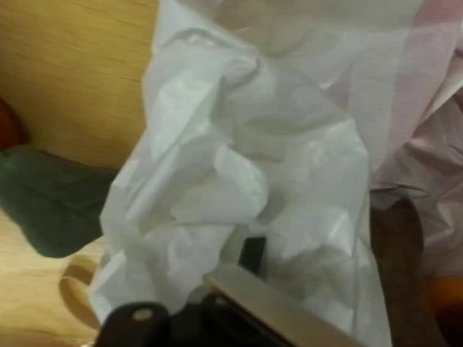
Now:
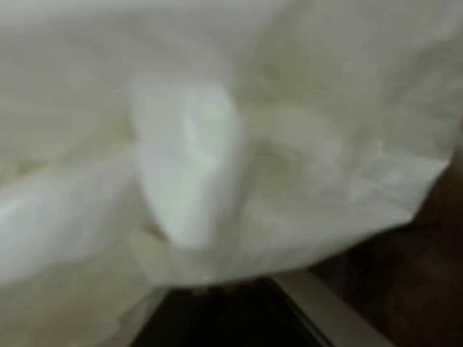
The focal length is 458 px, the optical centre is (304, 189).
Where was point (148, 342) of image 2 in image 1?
on the gripper
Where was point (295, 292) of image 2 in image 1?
on the gripper
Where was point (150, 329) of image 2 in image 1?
on the gripper
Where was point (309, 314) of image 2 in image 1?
on the gripper
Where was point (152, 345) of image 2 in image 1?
on the gripper
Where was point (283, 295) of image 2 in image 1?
on the gripper
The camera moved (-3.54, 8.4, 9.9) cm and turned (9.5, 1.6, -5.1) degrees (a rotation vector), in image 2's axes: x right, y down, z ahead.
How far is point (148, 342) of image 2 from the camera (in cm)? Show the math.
Match in image 1: it moves with the camera, so can't triangulate
Estimated depth: about 9.2 cm
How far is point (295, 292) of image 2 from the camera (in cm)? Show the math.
Match in image 1: it moves with the camera, so can't triangulate
Estimated depth: about 10.7 cm
